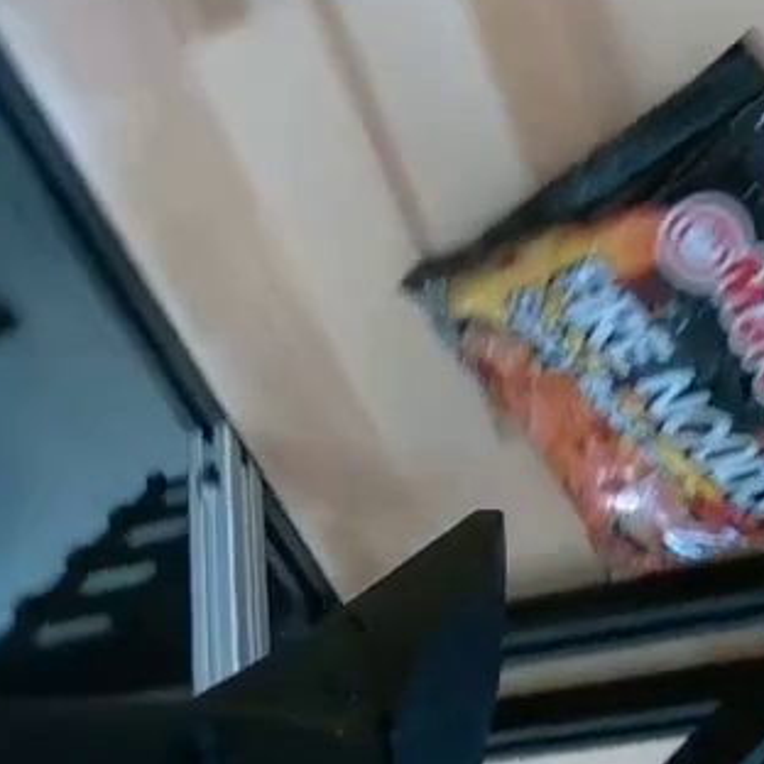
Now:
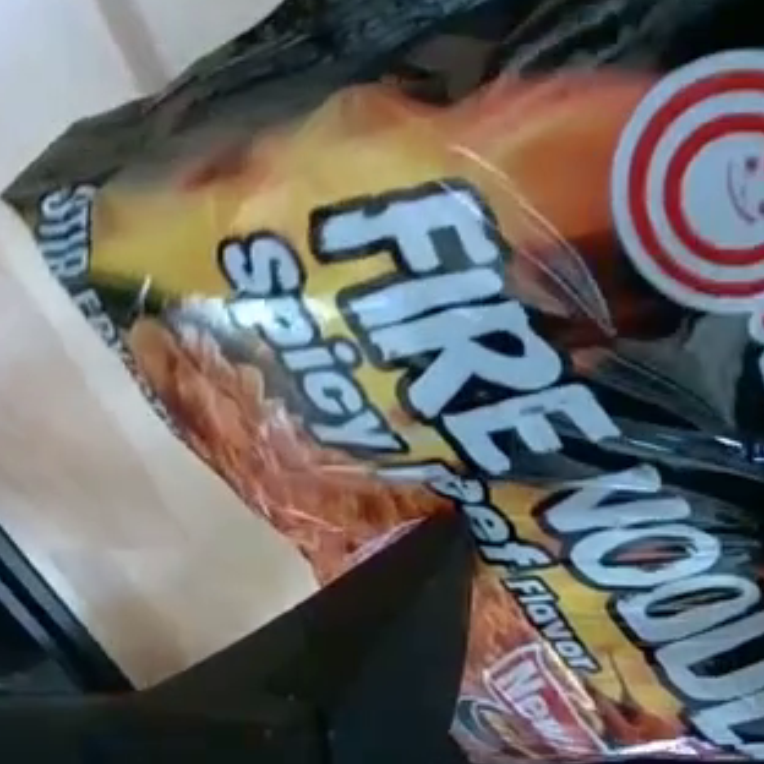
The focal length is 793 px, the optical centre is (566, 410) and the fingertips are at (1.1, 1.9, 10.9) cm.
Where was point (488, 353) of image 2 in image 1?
[617, 320]
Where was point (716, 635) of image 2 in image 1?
[736, 468]
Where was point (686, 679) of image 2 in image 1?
[724, 484]
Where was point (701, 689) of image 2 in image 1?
[732, 487]
